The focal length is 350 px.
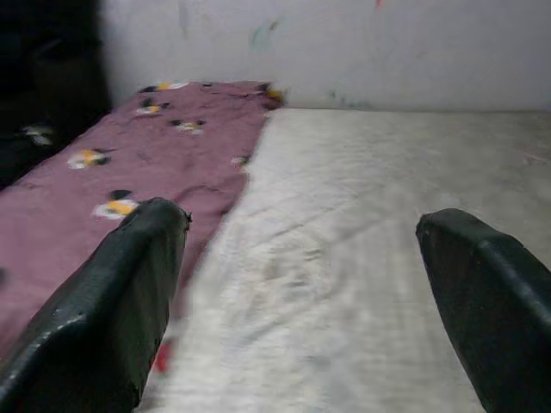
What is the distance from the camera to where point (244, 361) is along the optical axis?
50.0cm

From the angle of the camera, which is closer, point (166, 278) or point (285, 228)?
point (166, 278)

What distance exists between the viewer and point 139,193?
2.847 ft

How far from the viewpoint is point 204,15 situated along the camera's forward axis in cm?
131.8

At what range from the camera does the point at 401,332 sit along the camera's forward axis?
1.748 ft

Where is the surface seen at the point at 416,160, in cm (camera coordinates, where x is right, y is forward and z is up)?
(40.7, 101.1, 12.3)

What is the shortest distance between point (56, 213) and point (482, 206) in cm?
99.0

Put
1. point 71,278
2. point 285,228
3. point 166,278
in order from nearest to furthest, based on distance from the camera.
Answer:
point 71,278 < point 166,278 < point 285,228

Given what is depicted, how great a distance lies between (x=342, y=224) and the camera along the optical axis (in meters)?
0.766

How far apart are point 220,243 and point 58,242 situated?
0.331 m

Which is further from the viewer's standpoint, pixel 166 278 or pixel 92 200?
pixel 92 200

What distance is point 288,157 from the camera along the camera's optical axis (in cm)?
104.2

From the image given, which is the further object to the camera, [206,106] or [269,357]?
[206,106]

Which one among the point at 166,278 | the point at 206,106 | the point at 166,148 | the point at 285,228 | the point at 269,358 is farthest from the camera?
the point at 206,106

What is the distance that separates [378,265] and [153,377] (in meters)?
0.419

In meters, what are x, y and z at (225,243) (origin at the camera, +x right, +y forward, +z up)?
(-0.102, 0.724, -0.083)

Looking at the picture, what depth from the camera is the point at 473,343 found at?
0.077 m

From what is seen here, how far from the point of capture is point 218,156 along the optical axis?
3.319 ft

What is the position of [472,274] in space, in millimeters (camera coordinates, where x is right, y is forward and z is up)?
(43, 77, -16)

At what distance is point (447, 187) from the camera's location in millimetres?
887

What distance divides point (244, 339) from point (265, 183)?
46.6cm

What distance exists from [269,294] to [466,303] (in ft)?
1.790

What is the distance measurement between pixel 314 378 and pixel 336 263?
233mm
